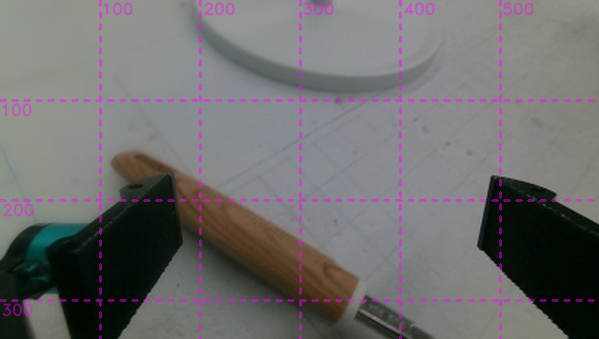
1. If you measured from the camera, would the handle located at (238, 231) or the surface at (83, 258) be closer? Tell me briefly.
That would be the surface at (83, 258).
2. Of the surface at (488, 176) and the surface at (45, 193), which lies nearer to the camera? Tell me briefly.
The surface at (45, 193) is closest.
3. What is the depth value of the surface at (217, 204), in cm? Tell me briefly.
It's roughly 12.7 cm from the lens.
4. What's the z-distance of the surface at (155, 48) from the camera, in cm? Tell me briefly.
Approximately 21.1 cm.
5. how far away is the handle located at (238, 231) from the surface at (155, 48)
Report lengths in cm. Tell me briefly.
approx 15.7 cm
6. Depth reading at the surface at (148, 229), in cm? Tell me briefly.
Close to 7.6 cm.
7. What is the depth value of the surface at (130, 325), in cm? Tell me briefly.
I'd say 11.4 cm.
